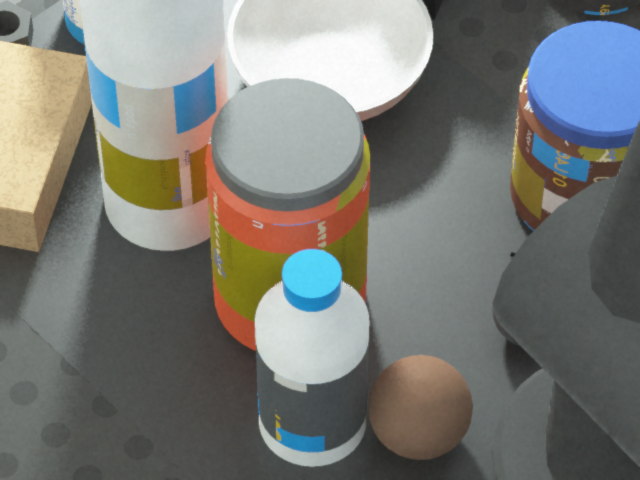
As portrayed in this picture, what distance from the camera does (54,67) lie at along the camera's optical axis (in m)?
1.463

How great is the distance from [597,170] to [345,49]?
220 mm

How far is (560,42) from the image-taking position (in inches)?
54.34

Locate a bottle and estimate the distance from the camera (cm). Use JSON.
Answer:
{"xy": [312, 362], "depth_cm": 126.8}

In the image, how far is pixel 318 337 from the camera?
1.262 meters

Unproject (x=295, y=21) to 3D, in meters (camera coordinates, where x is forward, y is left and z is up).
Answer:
(1.522, 0.015, 0.135)

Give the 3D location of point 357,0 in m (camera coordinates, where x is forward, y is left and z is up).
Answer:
(1.522, -0.023, 0.148)

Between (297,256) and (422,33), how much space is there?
0.911ft

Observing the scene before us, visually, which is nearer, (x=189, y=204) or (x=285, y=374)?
(x=285, y=374)

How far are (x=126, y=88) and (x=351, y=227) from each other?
14.1 centimetres

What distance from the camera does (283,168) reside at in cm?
127.6

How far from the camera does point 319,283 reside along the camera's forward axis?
4.092 ft

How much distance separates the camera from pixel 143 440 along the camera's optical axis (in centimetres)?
136.0

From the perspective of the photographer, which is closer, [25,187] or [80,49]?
[25,187]

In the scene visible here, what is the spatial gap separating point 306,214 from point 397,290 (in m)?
0.153

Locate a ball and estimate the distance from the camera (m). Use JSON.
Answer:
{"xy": [420, 407], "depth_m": 1.311}

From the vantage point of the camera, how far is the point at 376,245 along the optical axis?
1.436m

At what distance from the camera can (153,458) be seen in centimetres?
135.4

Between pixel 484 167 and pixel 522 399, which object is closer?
pixel 522 399
